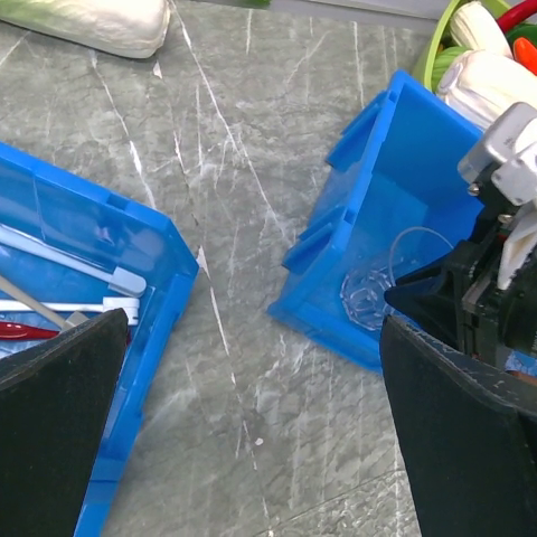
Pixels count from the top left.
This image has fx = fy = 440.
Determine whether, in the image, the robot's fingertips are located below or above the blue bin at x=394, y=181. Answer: Below.
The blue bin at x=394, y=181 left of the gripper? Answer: No.
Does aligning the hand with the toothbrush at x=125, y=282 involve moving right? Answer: No.
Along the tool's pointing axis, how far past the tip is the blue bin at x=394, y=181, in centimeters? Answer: 31.7 cm.
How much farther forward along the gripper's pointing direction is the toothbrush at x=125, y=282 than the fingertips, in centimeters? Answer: 12.3 cm.
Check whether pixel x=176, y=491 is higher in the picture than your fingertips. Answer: No.
